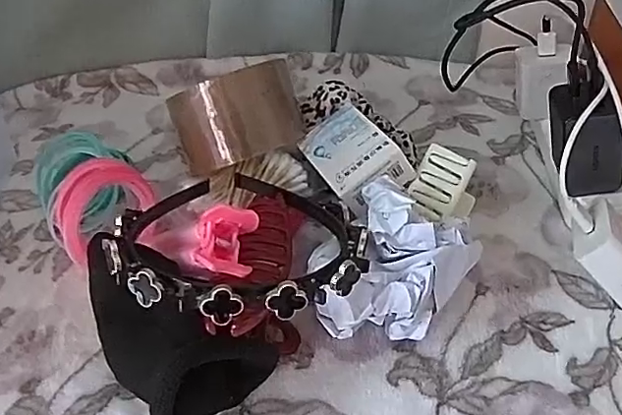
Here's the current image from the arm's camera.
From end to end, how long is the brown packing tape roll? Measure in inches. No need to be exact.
3 inches
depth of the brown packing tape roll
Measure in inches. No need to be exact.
14 inches
